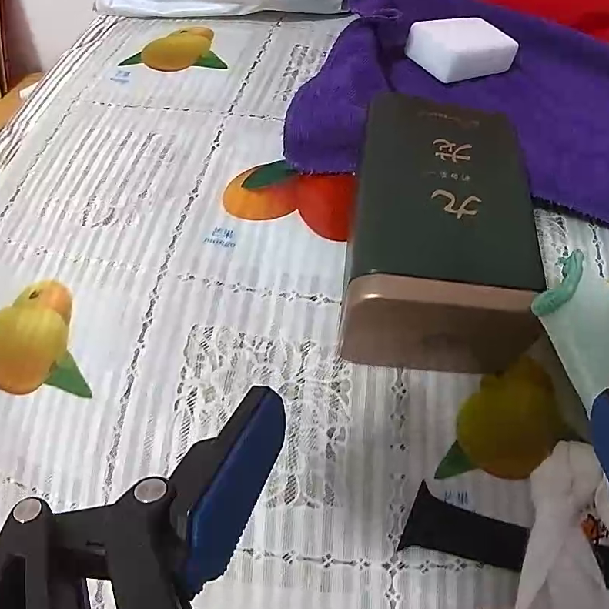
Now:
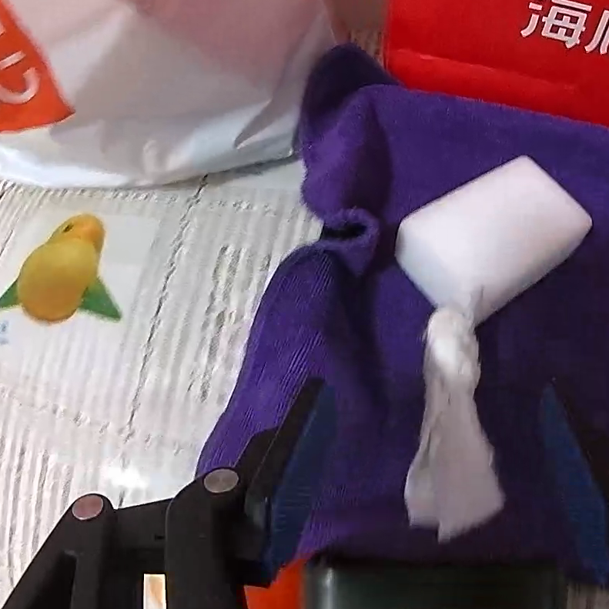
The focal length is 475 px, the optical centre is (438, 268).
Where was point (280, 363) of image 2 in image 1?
[350, 55]
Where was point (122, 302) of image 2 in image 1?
[227, 61]
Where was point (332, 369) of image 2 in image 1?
[376, 67]
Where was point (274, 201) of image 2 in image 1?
[327, 31]
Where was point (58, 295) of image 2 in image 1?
[176, 59]
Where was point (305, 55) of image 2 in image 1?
out of view
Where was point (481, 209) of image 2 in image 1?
[454, 27]
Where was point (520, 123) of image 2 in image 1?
[476, 5]
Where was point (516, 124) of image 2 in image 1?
[474, 5]
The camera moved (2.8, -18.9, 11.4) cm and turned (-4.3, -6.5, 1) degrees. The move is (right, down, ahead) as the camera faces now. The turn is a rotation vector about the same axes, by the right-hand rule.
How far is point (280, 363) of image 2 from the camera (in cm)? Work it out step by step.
Same point in image 1: (350, 55)
Lens distortion: too large to triangulate
Depth by eye ≈ 15.7 cm
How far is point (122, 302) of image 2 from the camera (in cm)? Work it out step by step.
Same point in image 1: (227, 61)
Lens distortion: too large to triangulate
Depth by eye ≈ 19.1 cm
